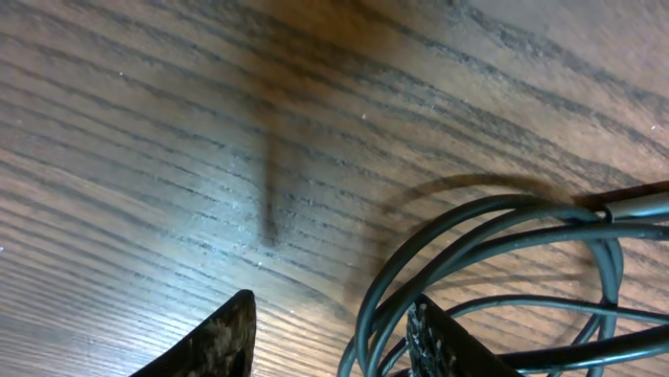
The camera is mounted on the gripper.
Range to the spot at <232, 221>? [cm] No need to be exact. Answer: About 10 centimetres.
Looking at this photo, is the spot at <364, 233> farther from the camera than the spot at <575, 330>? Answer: no
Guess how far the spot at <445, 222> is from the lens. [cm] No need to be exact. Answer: Somewhere near 10 centimetres.
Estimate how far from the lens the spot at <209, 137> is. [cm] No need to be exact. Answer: About 9 centimetres.
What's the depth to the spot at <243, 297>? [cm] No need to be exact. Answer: About 9 centimetres from the camera.
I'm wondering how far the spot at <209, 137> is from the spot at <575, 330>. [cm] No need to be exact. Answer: Around 16 centimetres.
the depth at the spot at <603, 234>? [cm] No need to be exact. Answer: About 10 centimetres.
